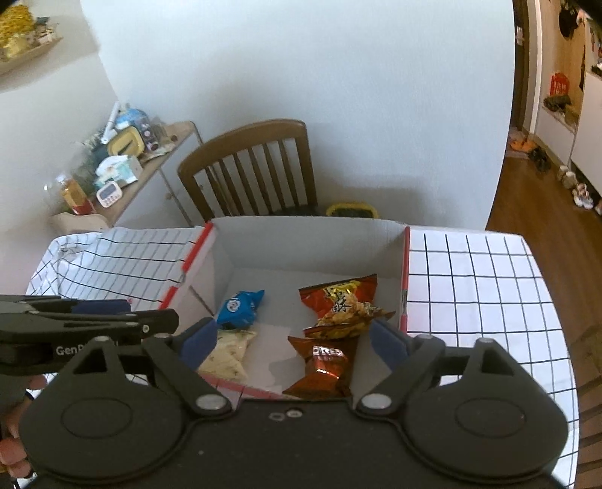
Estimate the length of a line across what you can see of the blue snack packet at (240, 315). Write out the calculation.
Real size ~ 5.1 cm
Opposite edges: (239, 292), (241, 329)
Size in the image = sqrt((241 - 239)**2 + (329 - 292)**2) = 37 px
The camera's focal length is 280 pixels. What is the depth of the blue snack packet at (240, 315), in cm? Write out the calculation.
Depth = focal length * real size / size in the image = 280 * 5.1 / 37 = 38.6 cm
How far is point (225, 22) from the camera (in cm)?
70.0
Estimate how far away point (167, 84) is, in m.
0.902
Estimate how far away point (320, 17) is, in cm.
66.1
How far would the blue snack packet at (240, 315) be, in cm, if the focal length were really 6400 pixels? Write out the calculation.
Depth = focal length * real size / size in the image = 6400 * 5.1 / 37 = 882.2 cm
